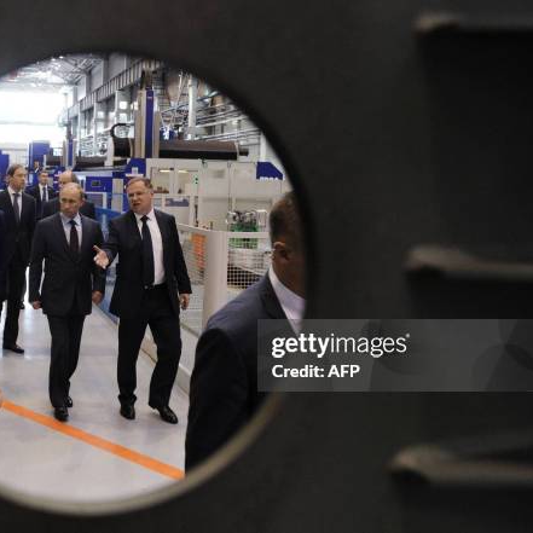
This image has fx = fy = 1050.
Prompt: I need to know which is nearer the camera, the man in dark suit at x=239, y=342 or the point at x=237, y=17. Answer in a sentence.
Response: The point at x=237, y=17 is nearer the lens.

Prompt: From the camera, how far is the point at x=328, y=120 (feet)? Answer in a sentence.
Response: It's about 7.2 feet away.

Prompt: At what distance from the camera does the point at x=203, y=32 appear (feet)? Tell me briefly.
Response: Approximately 7.1 feet.

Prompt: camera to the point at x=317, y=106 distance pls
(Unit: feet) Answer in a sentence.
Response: That's 7.2 feet.

